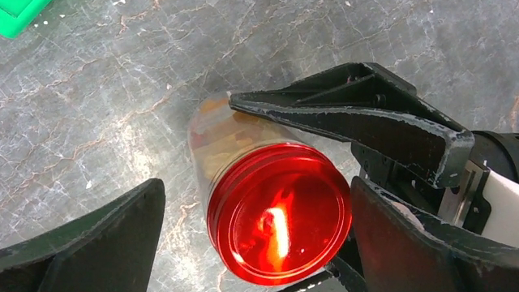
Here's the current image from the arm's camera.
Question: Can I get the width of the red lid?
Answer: 6.0 cm

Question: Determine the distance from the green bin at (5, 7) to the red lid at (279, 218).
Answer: 22.7 cm

